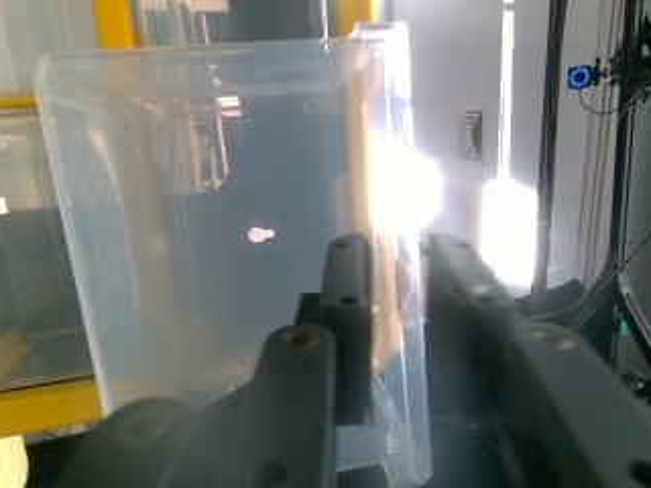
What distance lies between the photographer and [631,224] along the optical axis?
127.6cm

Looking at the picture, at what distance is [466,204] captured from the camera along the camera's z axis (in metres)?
2.675

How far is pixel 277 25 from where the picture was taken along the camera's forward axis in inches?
7.59

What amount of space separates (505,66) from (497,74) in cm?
7.3

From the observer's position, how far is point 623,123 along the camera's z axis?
116.6 centimetres

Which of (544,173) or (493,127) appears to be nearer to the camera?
(544,173)

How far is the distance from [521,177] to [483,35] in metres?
0.821

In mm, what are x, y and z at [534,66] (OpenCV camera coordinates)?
(1020, -872, 2077)

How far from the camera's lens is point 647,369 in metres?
1.253

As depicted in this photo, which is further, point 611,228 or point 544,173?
point 544,173

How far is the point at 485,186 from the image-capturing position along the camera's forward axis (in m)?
2.510

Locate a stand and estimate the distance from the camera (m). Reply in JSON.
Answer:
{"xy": [621, 153], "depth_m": 1.185}

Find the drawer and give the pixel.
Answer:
[204, 222]

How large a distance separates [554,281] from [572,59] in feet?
3.146

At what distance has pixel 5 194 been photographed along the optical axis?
18.7 cm

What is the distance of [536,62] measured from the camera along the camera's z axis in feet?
6.775

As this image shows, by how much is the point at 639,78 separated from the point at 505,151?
1200 millimetres

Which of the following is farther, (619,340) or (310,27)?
(619,340)

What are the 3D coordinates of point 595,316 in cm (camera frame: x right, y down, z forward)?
(85.1, 22.8, 132.7)
